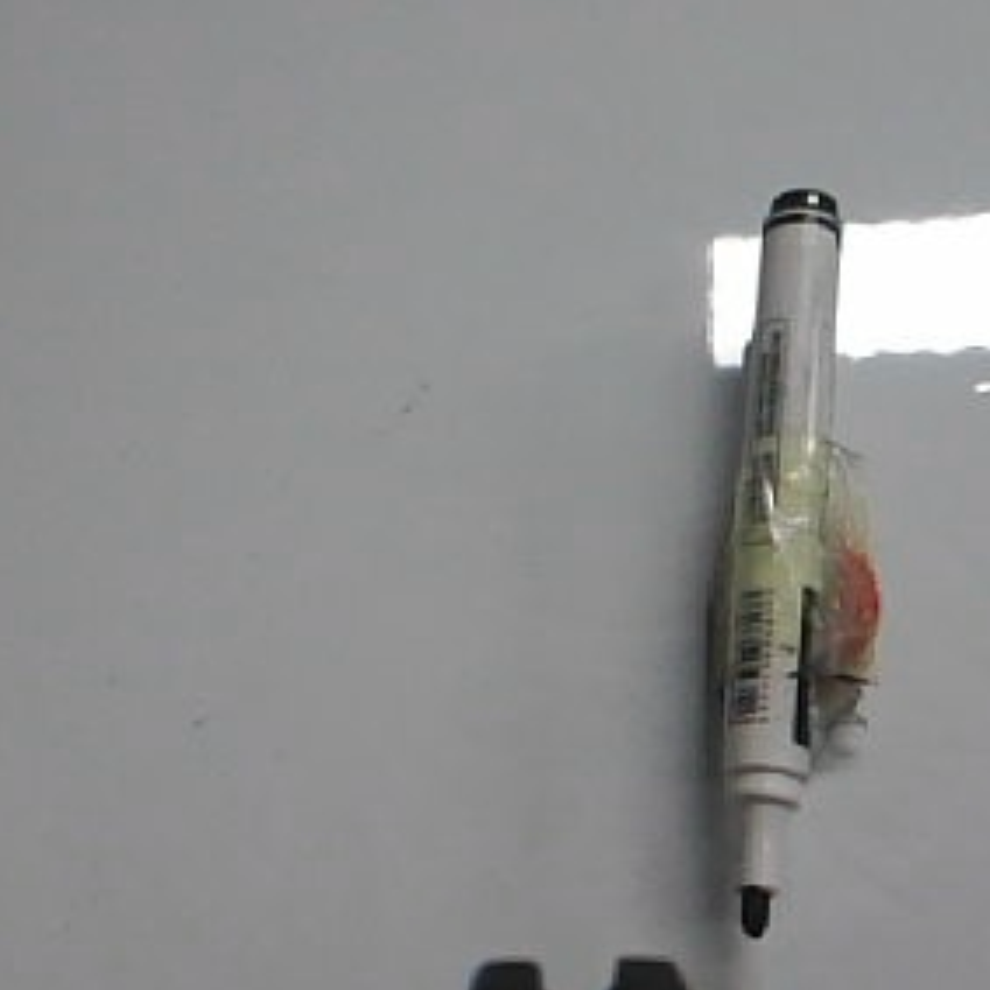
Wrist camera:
> Teleop here, how wide is the white marker at (771, 578) so I can set the jaws?
Roughly 16 mm
> how big is the white marker at (771, 578) lengthwise
Roughly 132 mm
